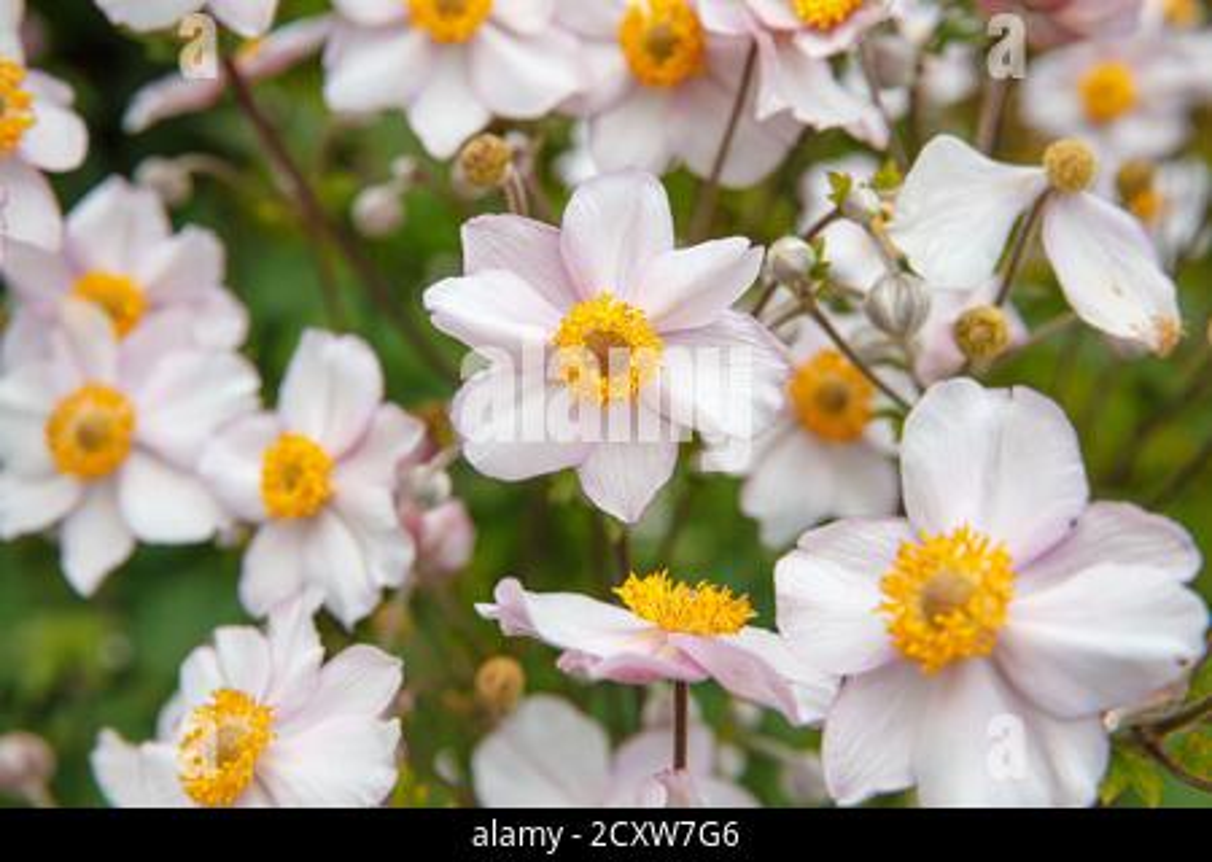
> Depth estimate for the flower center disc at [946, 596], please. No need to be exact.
369 millimetres
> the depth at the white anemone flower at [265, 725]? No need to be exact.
404 millimetres
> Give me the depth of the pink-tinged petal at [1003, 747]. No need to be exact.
364 millimetres
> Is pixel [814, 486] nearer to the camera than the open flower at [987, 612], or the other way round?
the open flower at [987, 612]
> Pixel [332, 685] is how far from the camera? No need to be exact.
404 millimetres
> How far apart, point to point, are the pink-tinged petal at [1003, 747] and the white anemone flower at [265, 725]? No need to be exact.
115 millimetres
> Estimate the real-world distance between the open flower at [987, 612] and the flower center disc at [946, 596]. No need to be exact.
6 millimetres
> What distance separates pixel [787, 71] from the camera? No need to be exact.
426 millimetres
